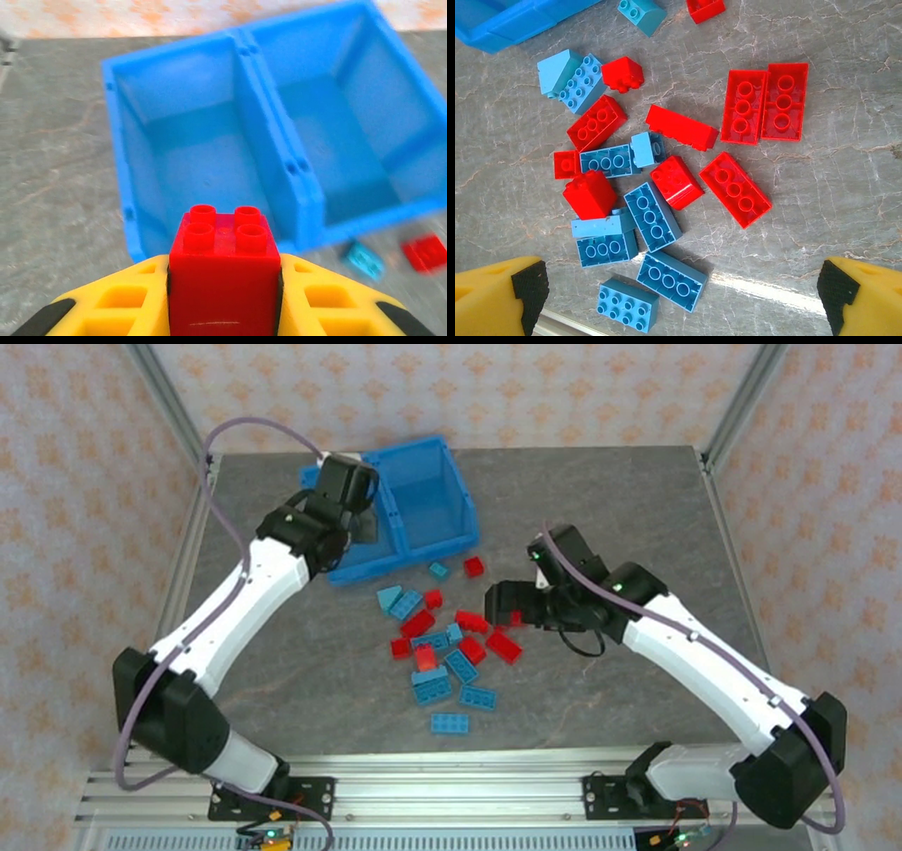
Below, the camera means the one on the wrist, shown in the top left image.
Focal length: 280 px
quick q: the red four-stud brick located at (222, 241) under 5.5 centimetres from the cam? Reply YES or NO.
NO
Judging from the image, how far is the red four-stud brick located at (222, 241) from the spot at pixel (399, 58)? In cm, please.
approx. 29.8 centimetres
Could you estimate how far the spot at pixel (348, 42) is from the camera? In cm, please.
approx. 34.2 centimetres
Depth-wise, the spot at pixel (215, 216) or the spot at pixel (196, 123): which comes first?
the spot at pixel (215, 216)
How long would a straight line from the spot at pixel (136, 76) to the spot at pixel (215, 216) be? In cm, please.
approx. 27.0 centimetres
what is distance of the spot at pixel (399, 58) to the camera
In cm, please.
approx. 27.6 centimetres
